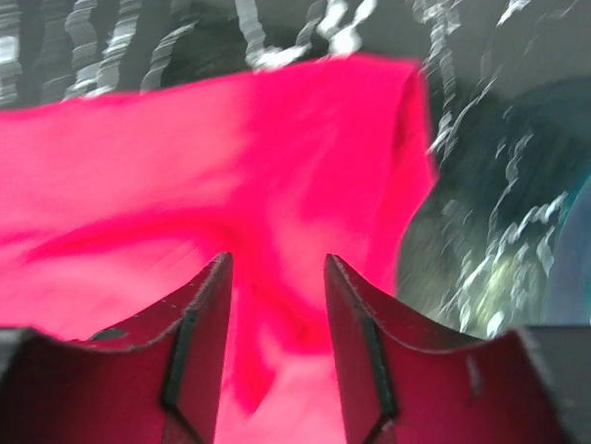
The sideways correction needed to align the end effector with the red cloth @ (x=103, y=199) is 10.8 cm left.
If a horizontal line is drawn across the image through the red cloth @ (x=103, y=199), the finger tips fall below it.
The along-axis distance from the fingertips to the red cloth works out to 7.7 cm.
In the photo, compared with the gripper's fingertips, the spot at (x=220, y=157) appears higher.
